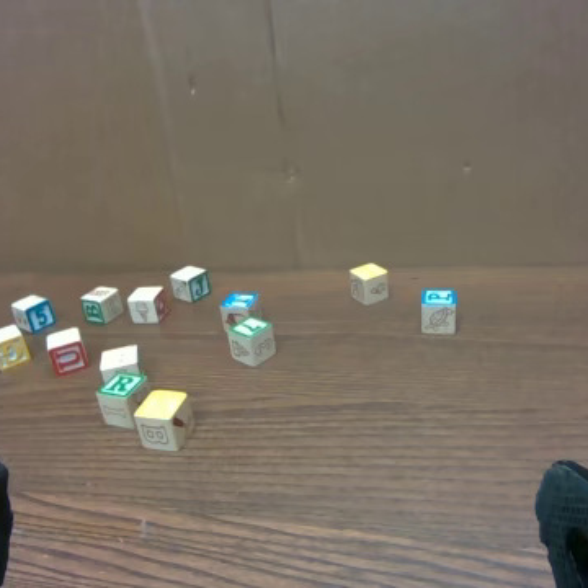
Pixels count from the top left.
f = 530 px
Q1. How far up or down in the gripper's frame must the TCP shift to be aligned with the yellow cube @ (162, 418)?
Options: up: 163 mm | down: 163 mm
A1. down: 163 mm

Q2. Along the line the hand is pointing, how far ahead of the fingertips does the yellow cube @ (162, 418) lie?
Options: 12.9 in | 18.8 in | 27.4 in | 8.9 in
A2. 8.9 in

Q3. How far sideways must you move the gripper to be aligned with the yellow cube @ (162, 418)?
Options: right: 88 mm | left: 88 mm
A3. left: 88 mm

